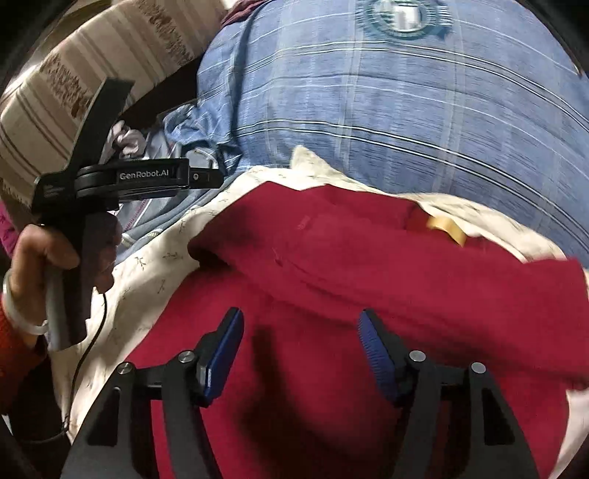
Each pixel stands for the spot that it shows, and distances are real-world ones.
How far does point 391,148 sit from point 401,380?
285 mm

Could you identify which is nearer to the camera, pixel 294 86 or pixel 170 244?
pixel 170 244

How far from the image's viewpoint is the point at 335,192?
270 millimetres

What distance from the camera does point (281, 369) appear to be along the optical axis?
4.61 inches

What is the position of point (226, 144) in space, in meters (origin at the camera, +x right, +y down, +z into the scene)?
(-0.150, -0.222, 0.413)

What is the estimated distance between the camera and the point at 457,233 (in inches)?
7.95

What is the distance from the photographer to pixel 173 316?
161 millimetres

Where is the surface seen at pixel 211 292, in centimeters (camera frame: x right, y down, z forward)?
(-7.2, 3.3, 17.3)

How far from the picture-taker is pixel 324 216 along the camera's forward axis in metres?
0.21

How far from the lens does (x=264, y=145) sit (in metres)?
0.39

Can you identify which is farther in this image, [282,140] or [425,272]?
[282,140]

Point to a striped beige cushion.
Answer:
(74,74)

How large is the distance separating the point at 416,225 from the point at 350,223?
0.08 metres

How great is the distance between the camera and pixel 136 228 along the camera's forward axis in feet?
0.99

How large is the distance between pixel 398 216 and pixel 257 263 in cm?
15.9

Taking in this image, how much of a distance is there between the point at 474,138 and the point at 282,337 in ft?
1.00

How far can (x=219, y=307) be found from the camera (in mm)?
159

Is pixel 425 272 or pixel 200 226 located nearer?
pixel 425 272
